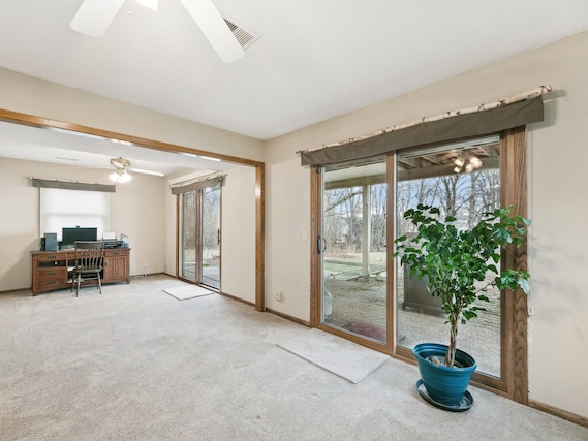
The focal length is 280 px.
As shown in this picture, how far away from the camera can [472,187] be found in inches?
93.4

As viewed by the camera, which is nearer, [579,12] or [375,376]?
[579,12]

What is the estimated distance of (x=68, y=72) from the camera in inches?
84.0

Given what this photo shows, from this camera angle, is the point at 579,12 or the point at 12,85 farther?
the point at 12,85

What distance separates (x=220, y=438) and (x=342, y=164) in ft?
8.77

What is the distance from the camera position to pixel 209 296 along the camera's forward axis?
4688 millimetres

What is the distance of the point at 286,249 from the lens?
146 inches

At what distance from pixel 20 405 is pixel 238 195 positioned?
11.0ft

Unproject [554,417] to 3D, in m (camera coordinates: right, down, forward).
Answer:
(1.67, 1.27, 1.89)

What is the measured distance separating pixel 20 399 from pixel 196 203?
4078 mm

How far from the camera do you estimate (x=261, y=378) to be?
2.25 metres

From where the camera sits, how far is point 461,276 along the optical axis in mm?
1953

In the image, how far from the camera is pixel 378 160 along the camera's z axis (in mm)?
2893

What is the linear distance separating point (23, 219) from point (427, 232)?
6611 mm

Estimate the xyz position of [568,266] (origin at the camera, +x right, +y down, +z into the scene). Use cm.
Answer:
(177, 30, 189)

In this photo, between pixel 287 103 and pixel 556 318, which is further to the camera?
pixel 287 103

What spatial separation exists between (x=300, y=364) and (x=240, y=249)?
7.75 ft

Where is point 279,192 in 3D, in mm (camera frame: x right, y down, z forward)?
(-207, -382, 3793)

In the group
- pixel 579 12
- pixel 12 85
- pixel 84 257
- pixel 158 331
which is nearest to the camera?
pixel 579 12

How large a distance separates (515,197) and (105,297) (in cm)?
551

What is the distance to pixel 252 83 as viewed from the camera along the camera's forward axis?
7.80 ft

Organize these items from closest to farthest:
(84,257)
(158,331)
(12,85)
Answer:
(12,85) < (158,331) < (84,257)

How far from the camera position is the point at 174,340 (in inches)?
115
